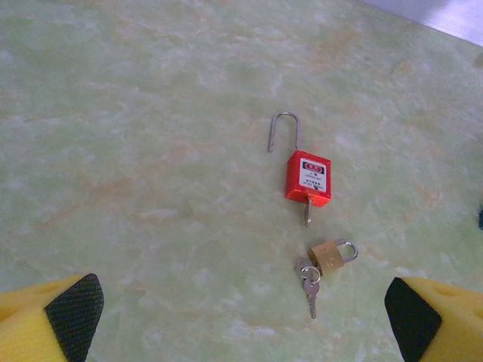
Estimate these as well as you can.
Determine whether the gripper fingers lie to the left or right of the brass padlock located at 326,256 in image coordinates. left
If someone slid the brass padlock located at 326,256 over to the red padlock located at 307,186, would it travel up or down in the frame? up
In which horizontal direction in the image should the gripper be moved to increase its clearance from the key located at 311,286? left
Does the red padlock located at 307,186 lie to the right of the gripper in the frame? yes
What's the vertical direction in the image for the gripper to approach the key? down
